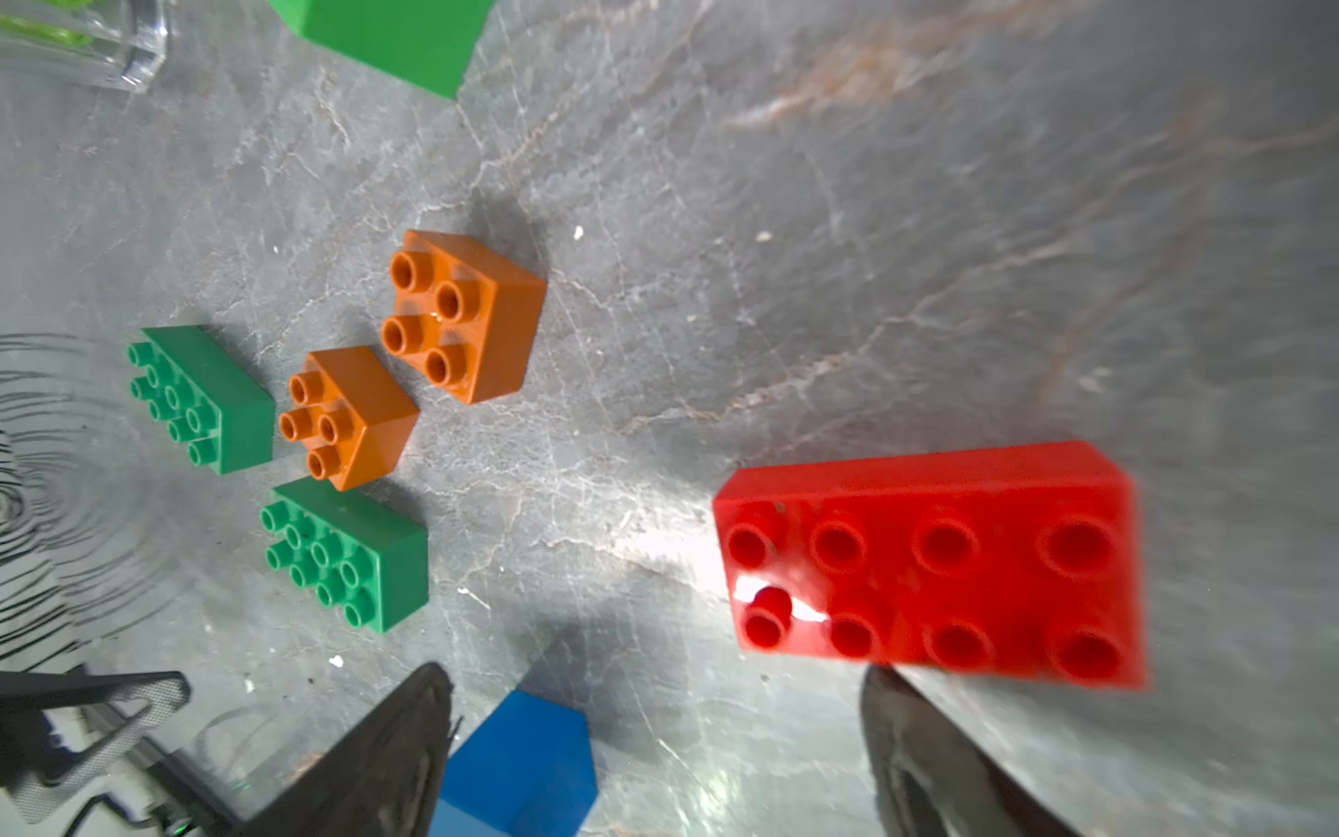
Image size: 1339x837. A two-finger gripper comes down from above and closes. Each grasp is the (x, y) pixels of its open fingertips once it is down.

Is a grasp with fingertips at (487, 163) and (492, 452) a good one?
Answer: Yes

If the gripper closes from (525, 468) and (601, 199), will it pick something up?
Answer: No

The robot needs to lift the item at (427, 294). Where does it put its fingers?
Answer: [[437, 433], [538, 161]]

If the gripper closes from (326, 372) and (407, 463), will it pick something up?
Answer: Yes

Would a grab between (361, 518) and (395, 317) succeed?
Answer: No

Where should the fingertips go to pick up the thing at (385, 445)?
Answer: [[308, 338], [432, 484]]

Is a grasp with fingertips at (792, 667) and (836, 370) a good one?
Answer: Yes

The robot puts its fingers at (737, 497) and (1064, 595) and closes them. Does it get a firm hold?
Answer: No

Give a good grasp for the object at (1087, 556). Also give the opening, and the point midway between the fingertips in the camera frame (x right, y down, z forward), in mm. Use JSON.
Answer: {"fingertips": [[701, 467], [1153, 635]], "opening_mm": 82, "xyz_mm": [47, 23, 94]}

